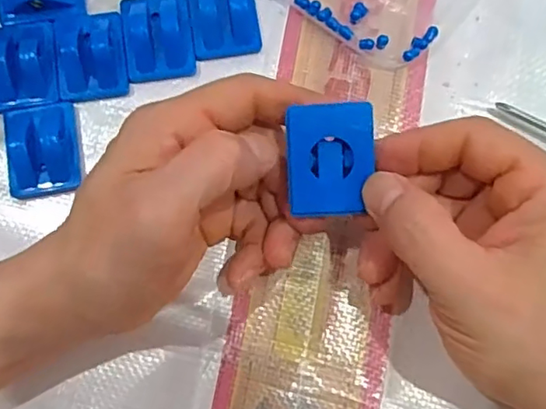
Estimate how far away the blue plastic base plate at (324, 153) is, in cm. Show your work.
Endpoints: (329, 103), (329, 218)
Actual size ~ 4.5 cm
Apparent size = 218 - 103 = 115 px
Focal length ~ 570 px
Depth = focal length * actual size / apparent size = 570 * 4.5 / 115 = 22.3 cm
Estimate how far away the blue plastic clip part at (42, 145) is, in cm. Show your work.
Endpoints: (42, 105), (42, 197)
Actual size ~ 4.4 cm
Apparent size = 197 - 105 = 92 px
Depth = focal length * actual size / apparent size = 570 * 4.4 / 92 = 27.3 cm
